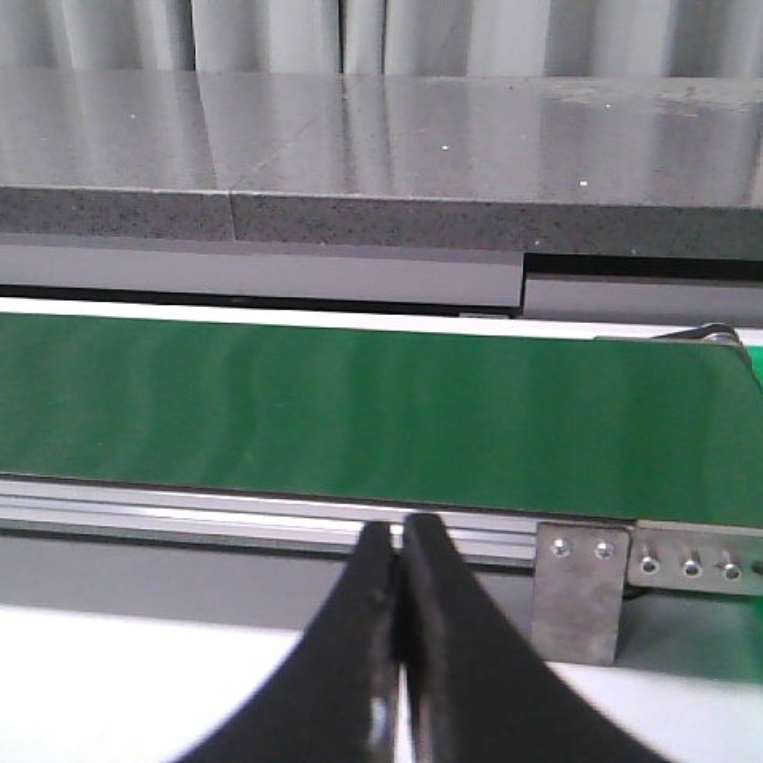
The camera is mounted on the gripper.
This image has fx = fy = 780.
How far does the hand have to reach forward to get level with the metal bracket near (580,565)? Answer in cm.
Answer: 15 centimeters.
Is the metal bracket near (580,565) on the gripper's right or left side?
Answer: Right.
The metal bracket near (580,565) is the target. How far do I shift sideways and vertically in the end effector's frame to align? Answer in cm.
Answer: Right 7 centimeters, down 10 centimeters.
